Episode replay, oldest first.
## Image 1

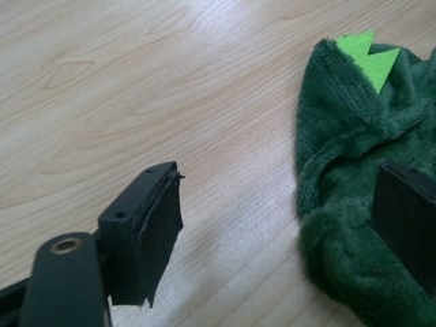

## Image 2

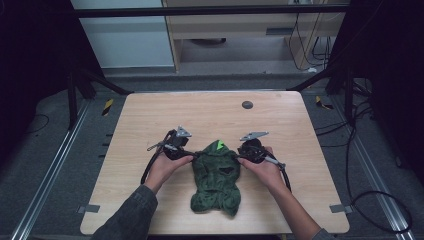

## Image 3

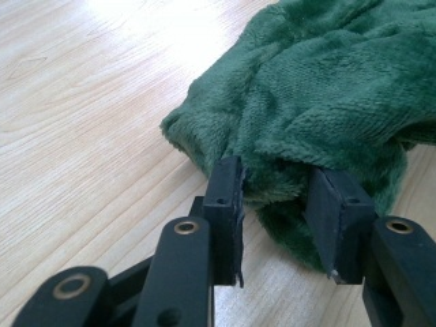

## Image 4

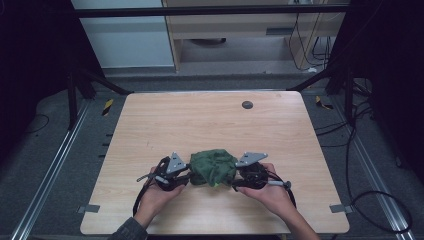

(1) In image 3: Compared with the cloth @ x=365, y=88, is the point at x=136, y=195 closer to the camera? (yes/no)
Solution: no
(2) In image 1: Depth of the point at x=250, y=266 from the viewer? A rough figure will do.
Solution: approx. 0.13m
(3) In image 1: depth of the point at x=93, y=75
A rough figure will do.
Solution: approx. 0.19m
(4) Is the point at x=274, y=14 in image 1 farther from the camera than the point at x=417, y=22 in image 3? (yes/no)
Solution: yes
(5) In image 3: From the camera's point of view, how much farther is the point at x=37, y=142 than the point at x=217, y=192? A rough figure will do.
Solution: approx. 0.12m
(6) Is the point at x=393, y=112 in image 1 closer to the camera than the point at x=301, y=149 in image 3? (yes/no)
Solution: no
